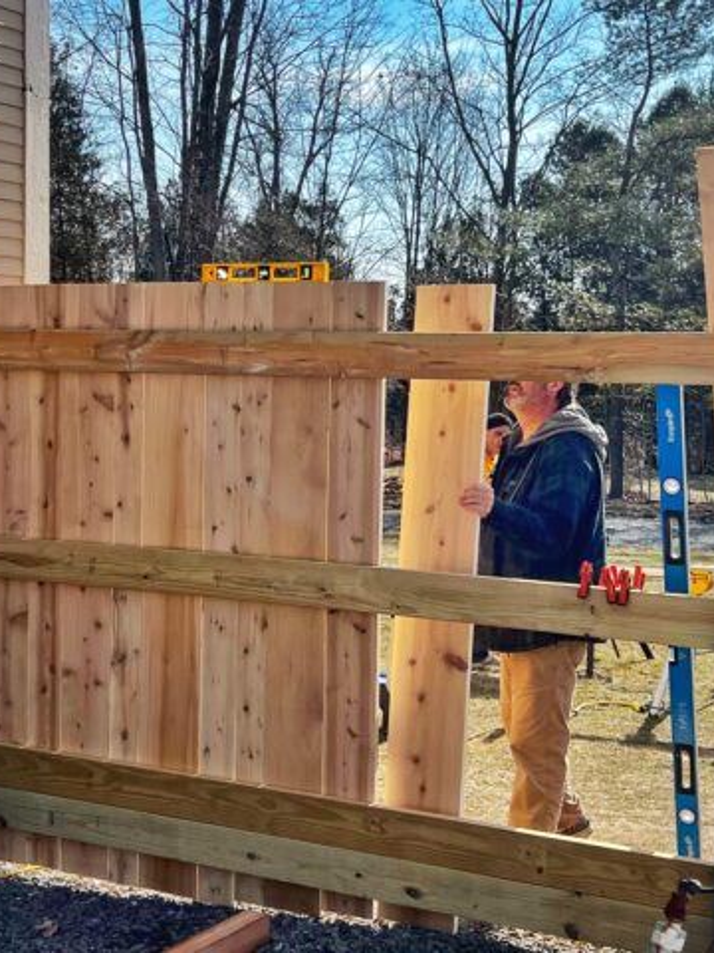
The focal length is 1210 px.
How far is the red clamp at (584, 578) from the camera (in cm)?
359.4
